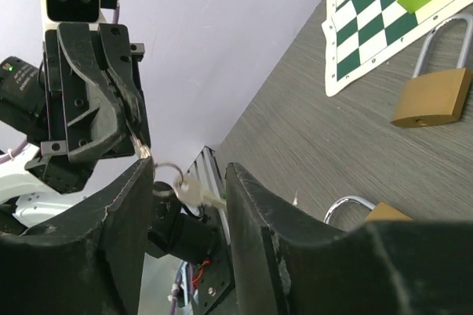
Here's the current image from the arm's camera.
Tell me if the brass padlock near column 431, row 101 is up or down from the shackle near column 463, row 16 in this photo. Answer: down
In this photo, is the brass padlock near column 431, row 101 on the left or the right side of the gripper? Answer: right
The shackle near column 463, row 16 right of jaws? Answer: yes
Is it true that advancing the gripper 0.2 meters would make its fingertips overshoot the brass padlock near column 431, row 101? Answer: yes
